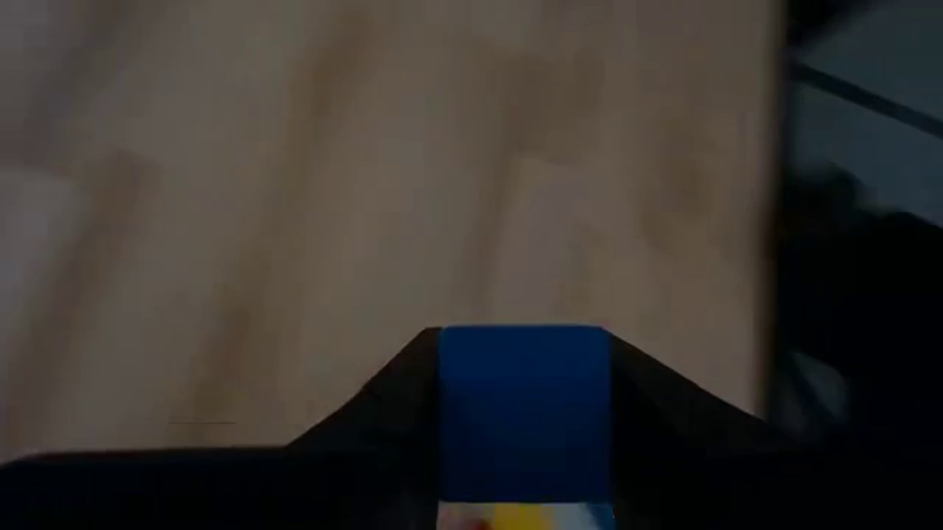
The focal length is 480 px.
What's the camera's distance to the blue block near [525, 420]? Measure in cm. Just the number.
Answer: 7.7
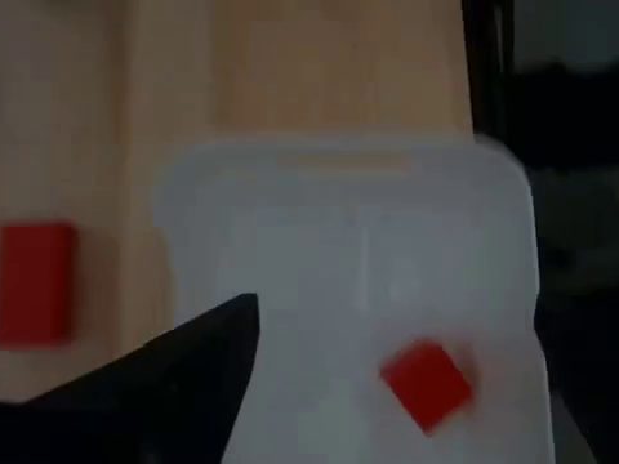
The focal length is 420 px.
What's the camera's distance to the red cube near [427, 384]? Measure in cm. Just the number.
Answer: 22.0
